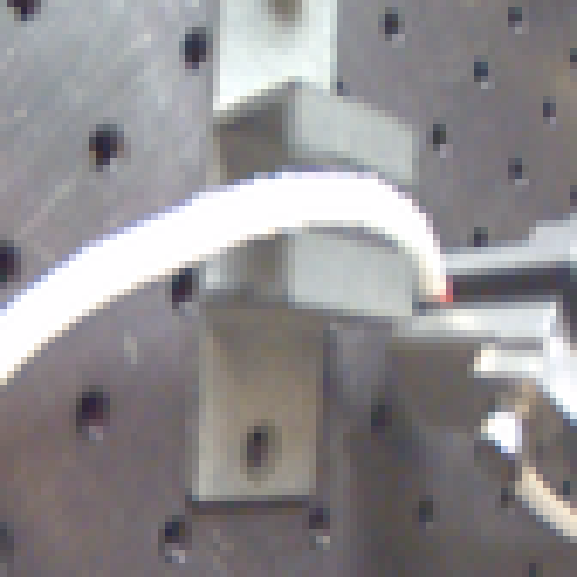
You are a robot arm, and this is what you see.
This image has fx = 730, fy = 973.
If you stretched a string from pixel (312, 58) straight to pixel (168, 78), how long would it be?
about 3.2 cm

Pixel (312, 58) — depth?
about 14.4 cm

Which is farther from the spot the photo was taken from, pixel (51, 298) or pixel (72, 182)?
pixel (72, 182)

